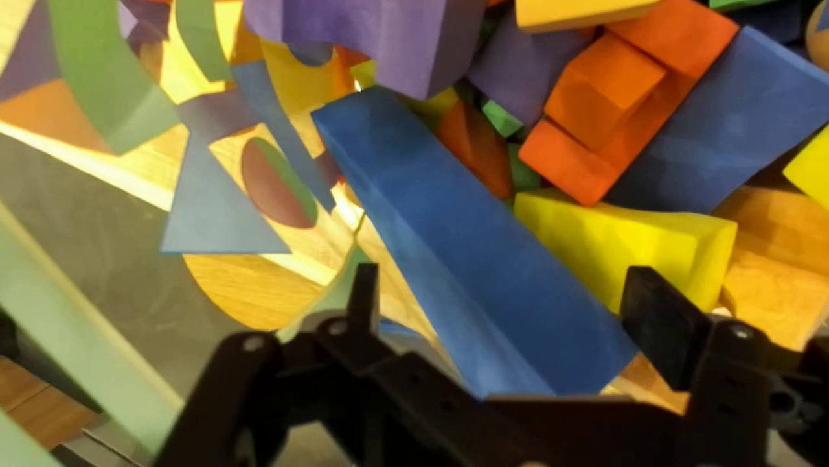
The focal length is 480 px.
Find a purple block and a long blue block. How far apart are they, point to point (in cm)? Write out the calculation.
Purple block: at (421, 45), depth: about 15.5 cm
Long blue block: at (478, 240), depth: about 17.6 cm
Difference across the image: about 6.8 cm
Depth difference = 17.6 - 15.5 = 2.1 cm
Total distance = sqrt(difference across the image^2 + depth difference^2) = sqrt(6.8^2 + 2.1^2) = 7.1 cm
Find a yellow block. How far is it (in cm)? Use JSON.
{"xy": [628, 246], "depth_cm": 17.3}
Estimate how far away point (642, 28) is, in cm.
15.8
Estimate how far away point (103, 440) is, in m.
1.868
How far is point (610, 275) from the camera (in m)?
0.181
